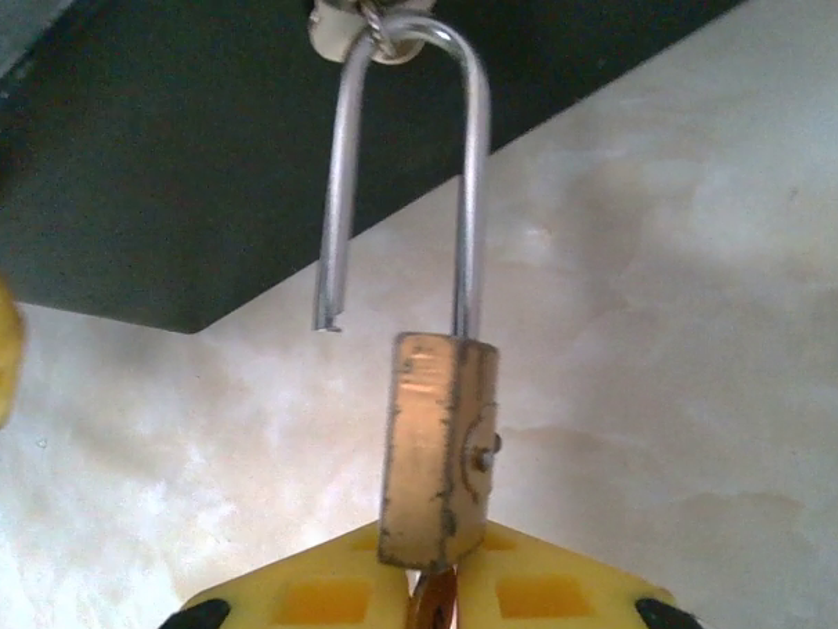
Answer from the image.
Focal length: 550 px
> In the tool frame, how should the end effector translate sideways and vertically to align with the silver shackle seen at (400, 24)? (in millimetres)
left by 5; up by 80
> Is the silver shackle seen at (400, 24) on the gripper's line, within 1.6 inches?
No.
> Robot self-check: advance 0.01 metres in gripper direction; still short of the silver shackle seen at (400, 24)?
Yes.
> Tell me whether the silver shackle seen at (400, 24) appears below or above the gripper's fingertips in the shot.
Above.
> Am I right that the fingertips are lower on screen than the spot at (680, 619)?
No.
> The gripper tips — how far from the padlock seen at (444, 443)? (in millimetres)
36
